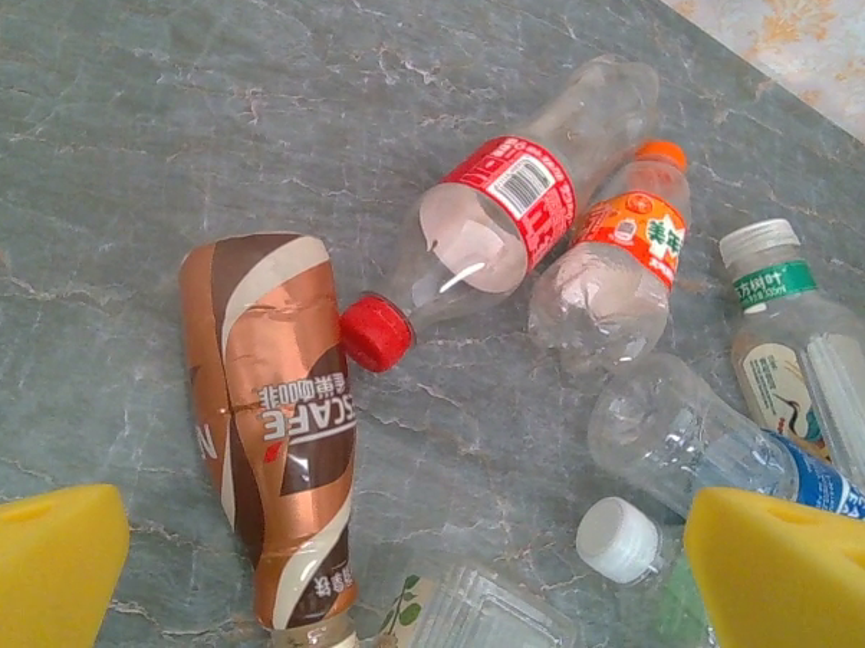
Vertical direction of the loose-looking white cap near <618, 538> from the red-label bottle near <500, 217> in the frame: down
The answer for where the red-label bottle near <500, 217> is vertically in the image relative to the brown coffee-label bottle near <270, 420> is up.
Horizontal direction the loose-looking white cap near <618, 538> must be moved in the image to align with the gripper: left.
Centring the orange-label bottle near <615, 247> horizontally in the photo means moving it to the left.
